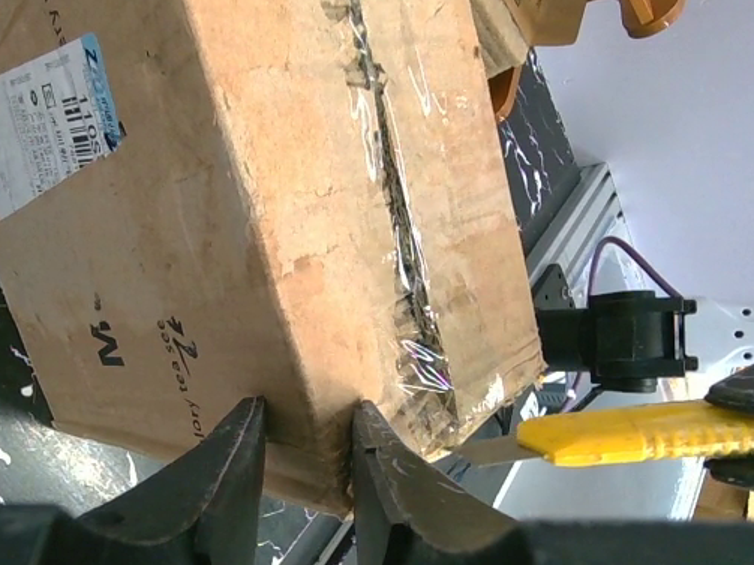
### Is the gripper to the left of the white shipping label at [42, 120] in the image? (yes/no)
No.

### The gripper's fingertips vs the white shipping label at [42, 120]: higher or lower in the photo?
Lower.

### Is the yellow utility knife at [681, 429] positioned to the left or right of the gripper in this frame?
Right.

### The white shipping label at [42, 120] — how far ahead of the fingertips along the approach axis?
3.0 inches.

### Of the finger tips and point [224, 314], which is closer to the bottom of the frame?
The finger tips.

